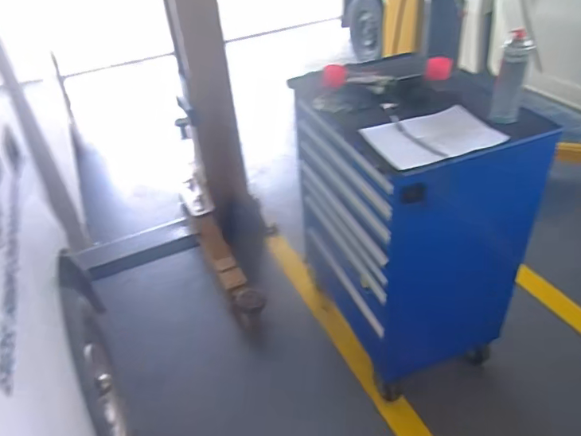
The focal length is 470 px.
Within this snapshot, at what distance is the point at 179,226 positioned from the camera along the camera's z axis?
2503mm

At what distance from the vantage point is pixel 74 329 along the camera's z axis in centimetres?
132.4

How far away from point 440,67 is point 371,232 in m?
0.618

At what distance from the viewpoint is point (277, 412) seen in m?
1.752

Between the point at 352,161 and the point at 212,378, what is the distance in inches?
42.51

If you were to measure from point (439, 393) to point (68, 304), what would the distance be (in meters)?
1.332

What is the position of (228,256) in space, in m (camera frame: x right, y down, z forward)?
(-0.276, 0.173, 2.085)

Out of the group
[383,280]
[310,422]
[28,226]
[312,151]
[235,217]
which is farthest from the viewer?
[235,217]

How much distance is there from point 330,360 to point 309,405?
0.599 feet

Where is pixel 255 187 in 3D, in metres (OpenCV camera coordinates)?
(-0.207, -0.179, 2.720)

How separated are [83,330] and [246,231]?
982 millimetres

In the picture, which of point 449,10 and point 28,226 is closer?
point 28,226

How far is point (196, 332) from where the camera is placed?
1.907 m

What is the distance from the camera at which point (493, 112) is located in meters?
1.207

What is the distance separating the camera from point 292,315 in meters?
1.901

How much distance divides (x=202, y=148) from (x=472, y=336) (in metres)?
1.401

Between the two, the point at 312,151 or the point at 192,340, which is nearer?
the point at 312,151

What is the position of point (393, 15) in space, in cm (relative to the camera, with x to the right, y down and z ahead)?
(49.3, -96.9, 222.7)

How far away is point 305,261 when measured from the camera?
2.117 m

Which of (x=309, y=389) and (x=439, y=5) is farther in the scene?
(x=439, y=5)

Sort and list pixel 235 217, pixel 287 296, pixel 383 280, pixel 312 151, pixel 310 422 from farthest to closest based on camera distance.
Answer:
pixel 235 217 > pixel 287 296 > pixel 310 422 > pixel 312 151 > pixel 383 280

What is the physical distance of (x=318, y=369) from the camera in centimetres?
178.2

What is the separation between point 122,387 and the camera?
173.0cm
